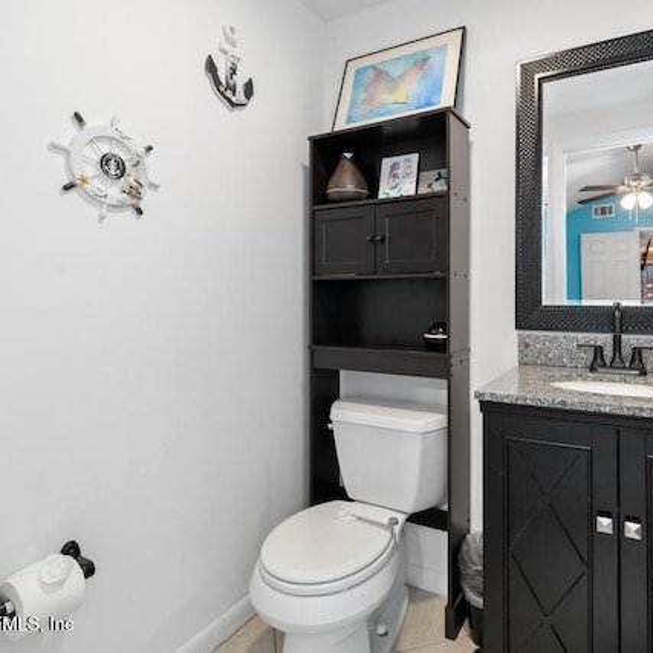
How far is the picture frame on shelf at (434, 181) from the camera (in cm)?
195.3
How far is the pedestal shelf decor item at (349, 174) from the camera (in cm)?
197.2
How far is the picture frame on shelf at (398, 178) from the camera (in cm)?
201.0
